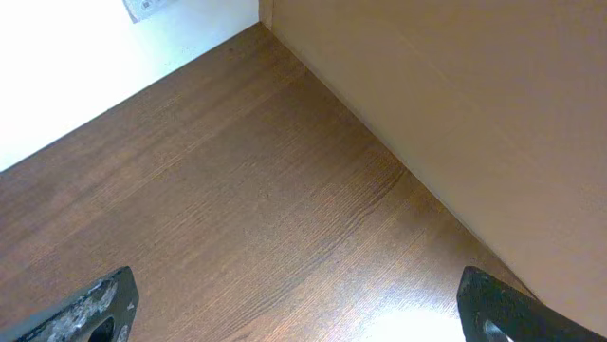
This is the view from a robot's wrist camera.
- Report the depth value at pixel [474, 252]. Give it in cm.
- 51.5 cm
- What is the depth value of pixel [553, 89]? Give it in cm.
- 30.5 cm
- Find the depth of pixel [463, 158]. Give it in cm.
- 44.4 cm
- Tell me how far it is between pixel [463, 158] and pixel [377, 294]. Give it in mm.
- 240 mm
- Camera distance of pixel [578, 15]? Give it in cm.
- 25.9 cm
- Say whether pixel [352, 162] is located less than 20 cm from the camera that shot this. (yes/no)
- no
